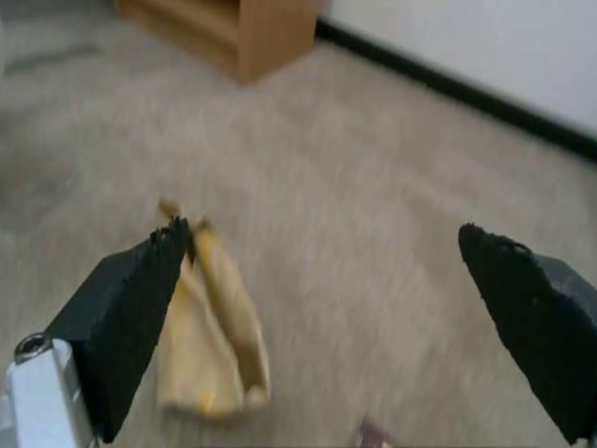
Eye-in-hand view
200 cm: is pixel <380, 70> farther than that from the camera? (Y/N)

N.

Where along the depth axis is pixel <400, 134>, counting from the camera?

70.1 cm.

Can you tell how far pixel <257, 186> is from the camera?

50.7 cm.

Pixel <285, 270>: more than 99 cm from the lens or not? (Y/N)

N.

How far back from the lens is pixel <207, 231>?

34.3 cm.

